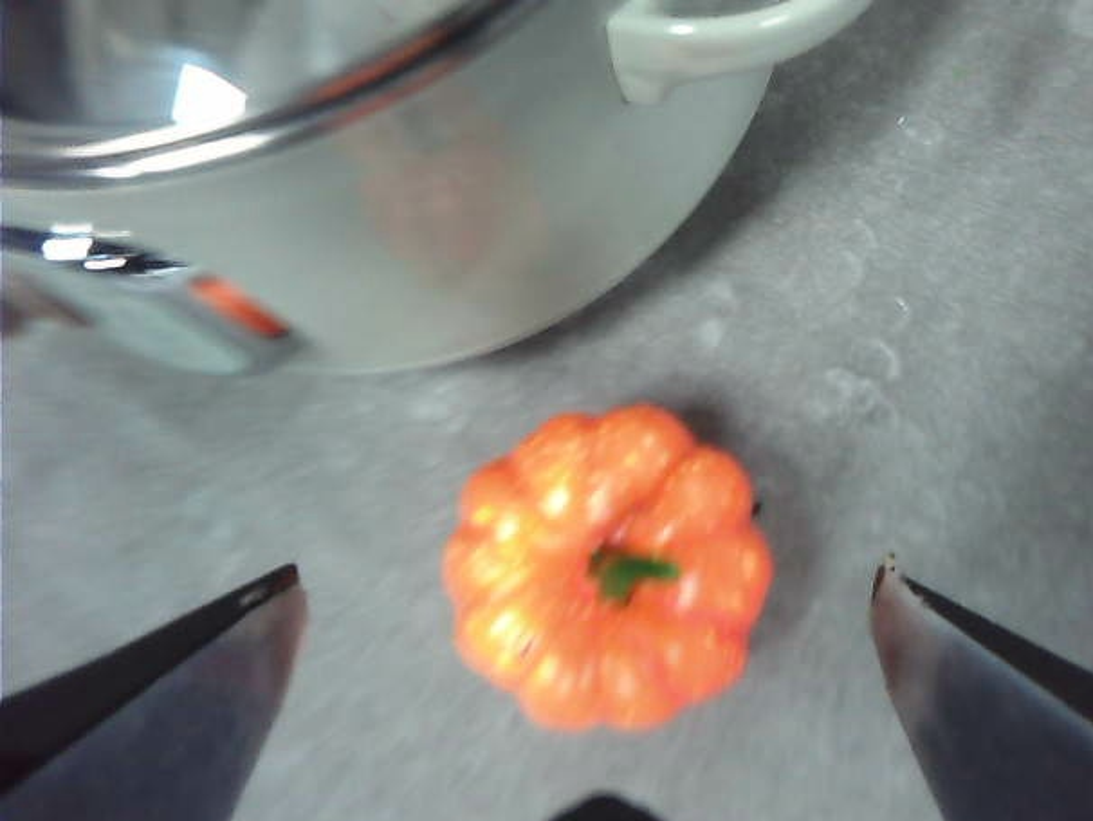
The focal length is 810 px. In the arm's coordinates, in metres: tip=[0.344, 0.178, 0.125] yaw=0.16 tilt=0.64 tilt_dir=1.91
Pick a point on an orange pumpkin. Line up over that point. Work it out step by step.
Orange pumpkin: at (610, 569)
Where the gripper would land: (621, 605)
Gap right in the image ≈ -0.002 m
Gap up in the image ≈ 0.008 m
Image right, in the arm's axes = (cos(yaw), sin(yaw)) = (cos(0.16), sin(0.16)) = (0.987, 0.159)
Image up, in the arm's axes = (-sin(yaw), cos(yaw)) = (-0.159, 0.987)
Move = gap right × image right + gap up × image up = -0.002 × (0.987, 0.159) + 0.008 × (-0.159, 0.987) = (-0.003, 0.008) m
Target = tip + move = (0.344, 0.178) + (-0.003, 0.008) = (0.341, 0.186) m
Length of the move = √((-0.003)² + 0.008²) = 0.009 m
Lined up before moving (within 0.02 m)? 0.009 < 0.02, so yes
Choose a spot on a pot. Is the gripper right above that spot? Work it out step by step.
Pot: at (314, 184)
Where the gripper would land: (621, 605)
Gap right in the image ≈ -0.047 m
Gap up in the image ≈ 0.068 m
Image right, in the arm's axes = (cos(yaw), sin(yaw)) = (cos(0.16), sin(0.16)) = (0.987, 0.159)
Image up, in the arm's axes = (-sin(yaw), cos(yaw)) = (-0.159, 0.987)
Move = gap right × image right + gap up × image up = -0.047 × (0.987, 0.159) + 0.068 × (-0.159, 0.987) = (-0.057, 0.060) m
Target = tip + move = (0.344, 0.178) + (-0.057, 0.060) = (0.287, 0.238) m
Length of the move = √((-0.057)² + 0.060²) = 0.083 m
Lined up (within 0.02 m)? 0.083 ≥ 0.02, so no
